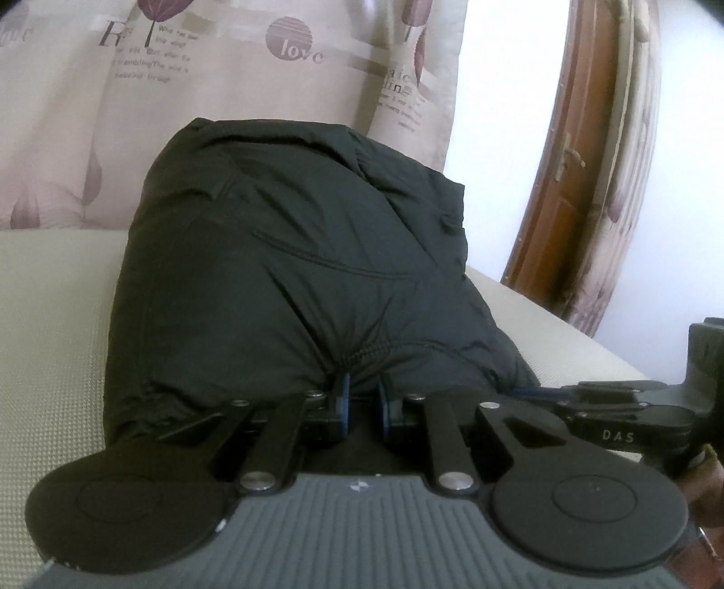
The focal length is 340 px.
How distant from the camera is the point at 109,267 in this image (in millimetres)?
297

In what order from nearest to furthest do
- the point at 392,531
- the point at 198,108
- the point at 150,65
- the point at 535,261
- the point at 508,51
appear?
the point at 392,531 → the point at 150,65 → the point at 198,108 → the point at 508,51 → the point at 535,261

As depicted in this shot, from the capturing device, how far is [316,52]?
16.17 inches

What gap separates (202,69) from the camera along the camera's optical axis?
33.2cm

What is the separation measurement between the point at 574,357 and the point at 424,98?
50.8 cm

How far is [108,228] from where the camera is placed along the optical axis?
0.372 m

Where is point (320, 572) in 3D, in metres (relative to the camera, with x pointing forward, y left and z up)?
(0.038, 0.006, -0.040)

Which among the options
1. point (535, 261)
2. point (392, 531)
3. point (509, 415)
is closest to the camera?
point (392, 531)

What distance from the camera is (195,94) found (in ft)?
1.146

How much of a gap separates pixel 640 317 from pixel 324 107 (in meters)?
1.573

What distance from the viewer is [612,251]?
1063mm

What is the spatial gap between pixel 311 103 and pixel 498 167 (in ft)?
1.720

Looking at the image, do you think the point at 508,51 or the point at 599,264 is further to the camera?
the point at 599,264

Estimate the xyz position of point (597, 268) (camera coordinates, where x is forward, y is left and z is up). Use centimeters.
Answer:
(108.4, -95.1, 13.2)

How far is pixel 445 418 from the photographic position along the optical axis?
0.082 metres

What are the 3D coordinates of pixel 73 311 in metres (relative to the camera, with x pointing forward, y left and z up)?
(0.215, 0.248, -0.008)

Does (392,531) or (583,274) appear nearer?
(392,531)

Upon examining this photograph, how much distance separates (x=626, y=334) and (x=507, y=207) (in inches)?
40.20

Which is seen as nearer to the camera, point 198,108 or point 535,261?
point 198,108

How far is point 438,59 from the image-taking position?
49.3cm

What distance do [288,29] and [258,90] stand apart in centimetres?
11.0

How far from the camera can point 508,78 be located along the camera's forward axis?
0.629 metres

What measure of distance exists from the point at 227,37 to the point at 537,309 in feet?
2.390
